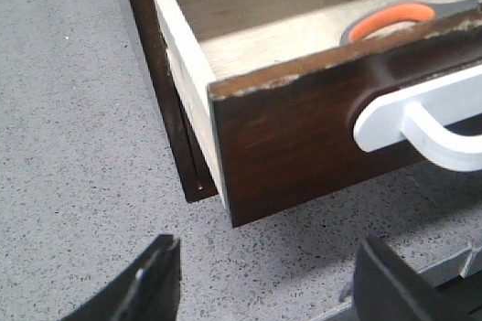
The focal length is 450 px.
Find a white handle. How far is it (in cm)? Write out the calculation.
Location: (412, 113)
Edge pixels: (451, 74), (481, 168)
Span in pixels = √((481 - 451)² + (168 - 74)²) = 99 px
Real span ≈ 4.0 cm
Depth = focal length × real span / span in pixels = 450 × 4.0 / 99 = 18.2 cm
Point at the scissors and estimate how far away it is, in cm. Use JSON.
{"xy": [406, 11], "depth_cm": 30.9}
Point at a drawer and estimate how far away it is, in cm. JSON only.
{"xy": [255, 13], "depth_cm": 32.7}
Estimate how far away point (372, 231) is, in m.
0.330
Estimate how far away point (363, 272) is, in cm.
10.5
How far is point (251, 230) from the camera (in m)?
0.335
